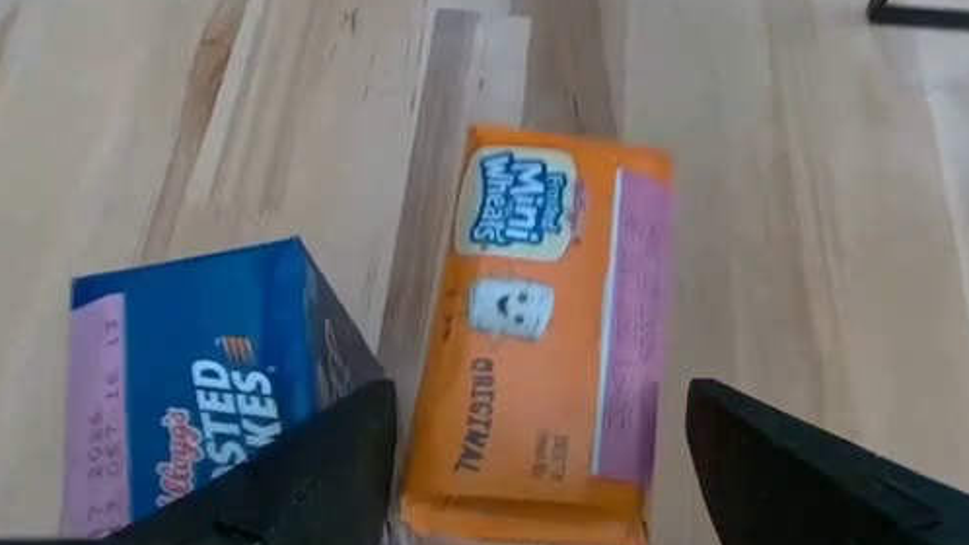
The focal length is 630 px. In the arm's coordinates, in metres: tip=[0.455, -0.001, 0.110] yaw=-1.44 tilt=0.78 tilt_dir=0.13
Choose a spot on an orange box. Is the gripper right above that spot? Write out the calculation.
Orange box: at (536, 337)
Going straight down, the gripper lands at: (550, 403)
Error right in the image ≈ -0.003 m
Error up in the image ≈ 0.007 m
Image right, in the arm's axes = (cos(yaw), sin(yaw)) = (cos(-1.44), sin(-1.44)) = (0.130, -0.991)
Image up, in the arm's axes = (-sin(yaw), cos(yaw)) = (0.991, 0.130)
Move = error right · image right + error up · image up = -0.003 · (0.130, -0.991) + 0.007 · (0.991, 0.130) = (0.007, 0.004) m
Target = tip + move = (0.455, -0.001) + (0.007, 0.004) = (0.462, 0.003) m
Distance to move = √(0.007² + 0.004²) = 0.008 m
Lined up (within 0.02 m)? 0.008 < 0.02, so yes
